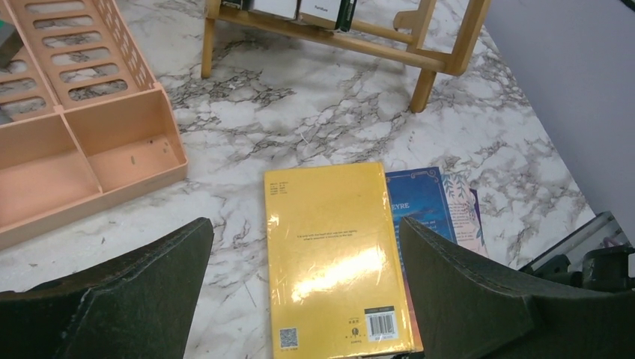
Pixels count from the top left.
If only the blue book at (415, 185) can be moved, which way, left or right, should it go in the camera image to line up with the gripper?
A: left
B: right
A
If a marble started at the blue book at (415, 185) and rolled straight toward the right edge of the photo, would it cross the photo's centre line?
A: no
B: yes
A
